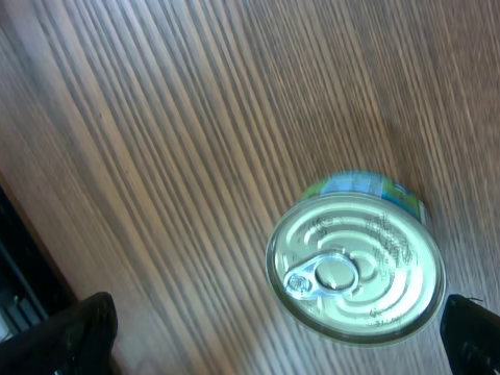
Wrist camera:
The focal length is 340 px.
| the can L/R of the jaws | Right. |
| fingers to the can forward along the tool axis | 40 mm. |
